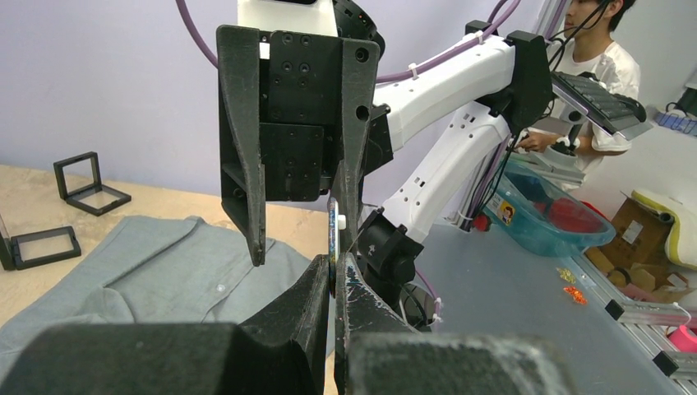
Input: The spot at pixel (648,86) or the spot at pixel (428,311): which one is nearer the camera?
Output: the spot at pixel (428,311)
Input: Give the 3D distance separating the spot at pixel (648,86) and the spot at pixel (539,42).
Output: approximately 280.0 cm
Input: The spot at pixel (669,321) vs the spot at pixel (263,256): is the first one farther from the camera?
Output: yes
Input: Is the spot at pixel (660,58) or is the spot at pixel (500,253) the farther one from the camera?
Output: the spot at pixel (660,58)
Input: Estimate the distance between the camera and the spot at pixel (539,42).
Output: approximately 37.9 cm
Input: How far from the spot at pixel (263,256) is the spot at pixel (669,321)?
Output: approximately 84.2 cm
